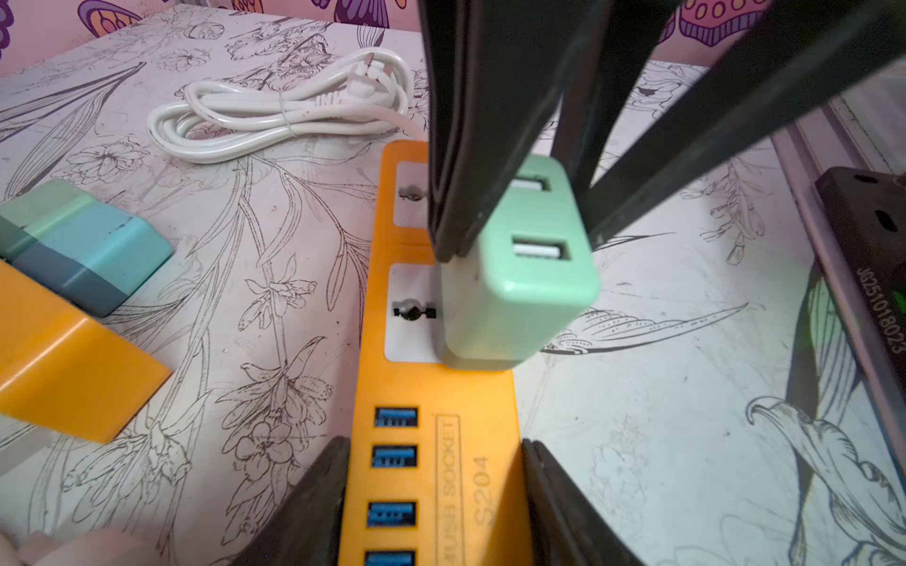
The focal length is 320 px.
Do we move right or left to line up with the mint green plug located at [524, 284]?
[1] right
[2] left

[1] right

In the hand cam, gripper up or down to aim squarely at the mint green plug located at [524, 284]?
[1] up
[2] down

[1] up

